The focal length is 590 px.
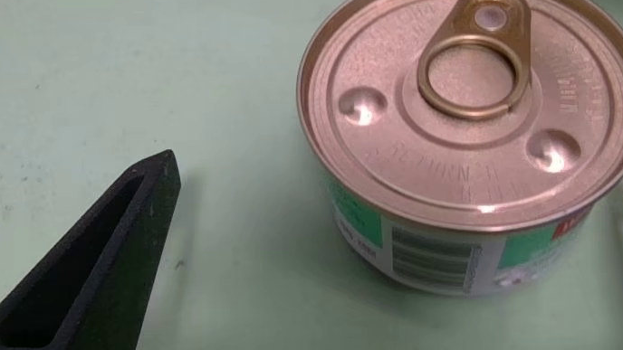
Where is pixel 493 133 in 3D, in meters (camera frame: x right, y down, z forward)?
(0.034, -0.008, 0.108)

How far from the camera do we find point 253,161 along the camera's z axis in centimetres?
16.9

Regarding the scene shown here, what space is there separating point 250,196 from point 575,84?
0.286 ft

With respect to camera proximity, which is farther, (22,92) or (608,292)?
(22,92)

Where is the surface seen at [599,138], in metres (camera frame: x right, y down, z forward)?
(0.052, -0.007, 0.104)

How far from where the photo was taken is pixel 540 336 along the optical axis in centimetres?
13.1

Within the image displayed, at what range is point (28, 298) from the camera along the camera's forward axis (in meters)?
0.09

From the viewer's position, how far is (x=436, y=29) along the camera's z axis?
123 millimetres

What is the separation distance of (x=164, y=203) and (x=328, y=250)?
4.4 centimetres

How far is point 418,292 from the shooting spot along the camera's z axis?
141mm

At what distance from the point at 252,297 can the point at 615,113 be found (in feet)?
0.30

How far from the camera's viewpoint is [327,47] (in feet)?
0.41

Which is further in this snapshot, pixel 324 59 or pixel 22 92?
pixel 22 92

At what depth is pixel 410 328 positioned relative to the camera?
135 millimetres

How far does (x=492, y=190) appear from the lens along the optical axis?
10.2 cm

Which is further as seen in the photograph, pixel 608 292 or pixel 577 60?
pixel 608 292

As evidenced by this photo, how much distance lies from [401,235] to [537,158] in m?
0.03

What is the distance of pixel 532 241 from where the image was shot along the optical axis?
0.340 feet

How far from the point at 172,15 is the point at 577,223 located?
151 millimetres

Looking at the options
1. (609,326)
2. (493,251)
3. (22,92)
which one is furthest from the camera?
(22,92)

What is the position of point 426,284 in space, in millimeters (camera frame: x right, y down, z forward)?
(25, 23, 124)

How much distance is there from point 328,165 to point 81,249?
0.146 ft

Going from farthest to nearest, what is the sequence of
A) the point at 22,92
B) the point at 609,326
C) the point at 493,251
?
the point at 22,92 → the point at 609,326 → the point at 493,251
